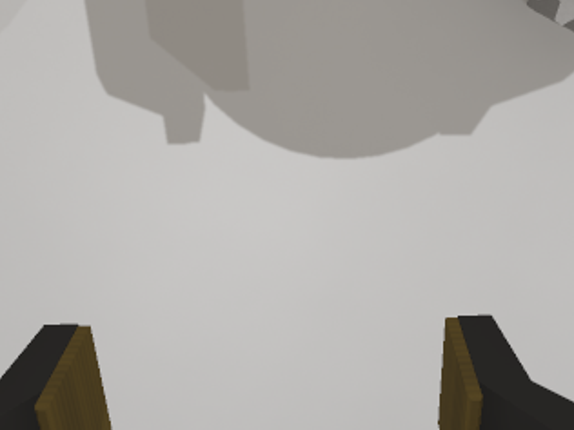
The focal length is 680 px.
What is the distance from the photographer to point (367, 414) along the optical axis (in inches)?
8.26

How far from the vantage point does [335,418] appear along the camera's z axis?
21.1cm

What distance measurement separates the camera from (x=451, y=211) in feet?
0.587

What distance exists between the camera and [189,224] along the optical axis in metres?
0.183

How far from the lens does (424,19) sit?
15.8 centimetres

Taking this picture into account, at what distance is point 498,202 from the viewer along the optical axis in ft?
0.582
